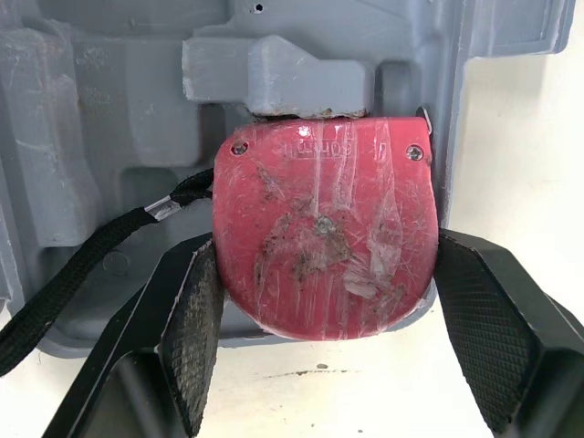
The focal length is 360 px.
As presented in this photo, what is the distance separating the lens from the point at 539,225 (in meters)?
0.131

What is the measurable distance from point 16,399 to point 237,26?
0.129 meters

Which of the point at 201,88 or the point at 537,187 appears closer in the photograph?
the point at 201,88

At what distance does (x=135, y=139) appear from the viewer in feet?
0.303

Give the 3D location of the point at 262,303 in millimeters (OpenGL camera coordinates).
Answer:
(-7, -20, -85)

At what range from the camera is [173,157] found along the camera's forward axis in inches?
3.75

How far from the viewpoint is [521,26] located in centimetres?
8.5

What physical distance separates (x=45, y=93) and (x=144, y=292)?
5.1 cm

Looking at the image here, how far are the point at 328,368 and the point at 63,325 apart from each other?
8.9cm

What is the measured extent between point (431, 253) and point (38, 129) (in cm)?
9.5

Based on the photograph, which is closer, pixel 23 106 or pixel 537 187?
pixel 23 106

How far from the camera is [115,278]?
0.330 ft

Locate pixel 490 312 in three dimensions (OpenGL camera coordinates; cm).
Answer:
(3.8, -1.8, -6.8)

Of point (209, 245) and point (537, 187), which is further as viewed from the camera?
point (537, 187)

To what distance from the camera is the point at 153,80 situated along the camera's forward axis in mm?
90

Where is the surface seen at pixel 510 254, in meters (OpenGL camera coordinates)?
(0.045, -0.007, -0.074)

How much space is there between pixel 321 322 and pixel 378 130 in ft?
0.161

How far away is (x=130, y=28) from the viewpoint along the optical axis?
0.087 meters

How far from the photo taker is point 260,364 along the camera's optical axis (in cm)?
12.8

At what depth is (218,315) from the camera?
0.292ft

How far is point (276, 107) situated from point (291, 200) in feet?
0.075
